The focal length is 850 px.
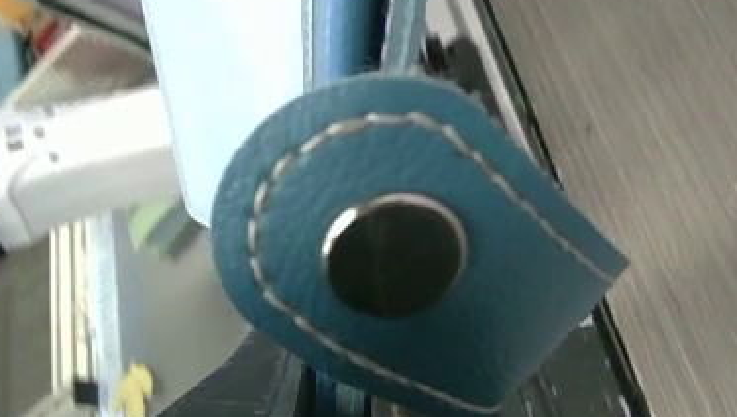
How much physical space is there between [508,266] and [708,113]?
44.2 cm

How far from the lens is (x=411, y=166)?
2.96 inches

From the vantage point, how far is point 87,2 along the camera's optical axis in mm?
758

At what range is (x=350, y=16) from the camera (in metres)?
0.097

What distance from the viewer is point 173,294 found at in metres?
0.783

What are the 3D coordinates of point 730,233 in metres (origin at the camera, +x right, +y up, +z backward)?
(0.192, -0.013, -0.454)

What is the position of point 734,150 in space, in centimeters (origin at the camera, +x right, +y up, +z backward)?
(19.9, 3.2, -46.5)

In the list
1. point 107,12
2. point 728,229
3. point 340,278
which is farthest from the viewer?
point 107,12

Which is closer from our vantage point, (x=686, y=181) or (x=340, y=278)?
(x=340, y=278)

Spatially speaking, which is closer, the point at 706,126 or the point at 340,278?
the point at 340,278

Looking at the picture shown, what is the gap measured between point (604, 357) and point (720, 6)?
213 millimetres

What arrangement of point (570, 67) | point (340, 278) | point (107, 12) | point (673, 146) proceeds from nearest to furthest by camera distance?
point (340, 278)
point (673, 146)
point (570, 67)
point (107, 12)

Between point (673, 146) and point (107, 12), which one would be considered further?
point (107, 12)

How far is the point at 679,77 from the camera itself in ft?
1.635

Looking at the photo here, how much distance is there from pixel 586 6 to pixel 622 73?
0.198ft

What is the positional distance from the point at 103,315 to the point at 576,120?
533 millimetres

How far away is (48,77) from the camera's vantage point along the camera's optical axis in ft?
2.929

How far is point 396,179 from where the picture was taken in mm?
75

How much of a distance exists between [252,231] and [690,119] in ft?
1.501

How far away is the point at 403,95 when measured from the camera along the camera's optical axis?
2.88 inches

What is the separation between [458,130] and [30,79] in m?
0.924

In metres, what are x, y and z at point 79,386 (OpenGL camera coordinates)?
(-0.280, -0.172, -0.817)

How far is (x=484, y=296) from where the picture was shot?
0.265 ft
